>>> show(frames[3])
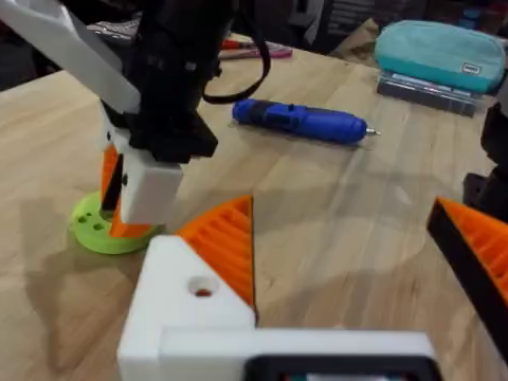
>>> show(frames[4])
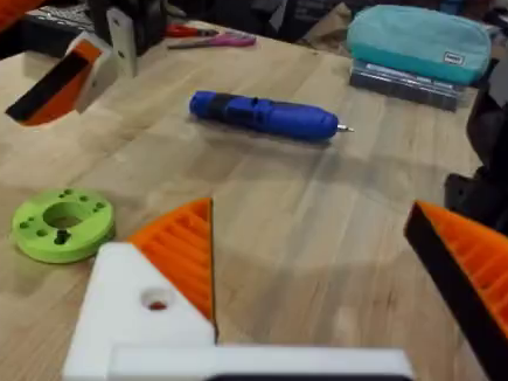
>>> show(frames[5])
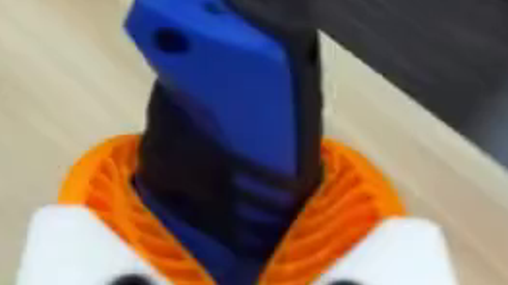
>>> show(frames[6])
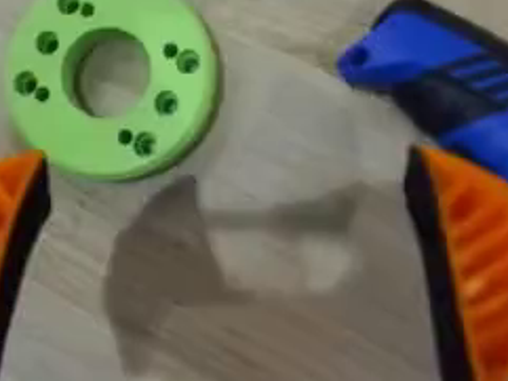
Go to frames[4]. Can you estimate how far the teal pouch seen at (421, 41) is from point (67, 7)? 62.0 cm.
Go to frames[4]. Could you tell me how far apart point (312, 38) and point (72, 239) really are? 140.0 cm.
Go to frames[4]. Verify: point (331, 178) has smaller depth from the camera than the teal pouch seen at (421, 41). Yes.
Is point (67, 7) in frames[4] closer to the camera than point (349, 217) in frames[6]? No.
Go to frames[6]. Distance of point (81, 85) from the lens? 33.0 cm.
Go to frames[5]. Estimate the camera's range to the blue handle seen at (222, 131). 15.7 cm.
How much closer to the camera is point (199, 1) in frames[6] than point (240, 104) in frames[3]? 26.0 cm.
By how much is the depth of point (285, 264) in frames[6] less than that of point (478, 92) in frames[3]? 41.3 cm.
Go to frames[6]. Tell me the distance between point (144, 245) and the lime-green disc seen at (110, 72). 7.6 cm.
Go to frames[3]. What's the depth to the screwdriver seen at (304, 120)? 57.3 cm.
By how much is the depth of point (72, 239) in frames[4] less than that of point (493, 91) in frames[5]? 187.4 cm.
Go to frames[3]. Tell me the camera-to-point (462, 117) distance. 73.3 cm.
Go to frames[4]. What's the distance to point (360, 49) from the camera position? 78.8 cm.
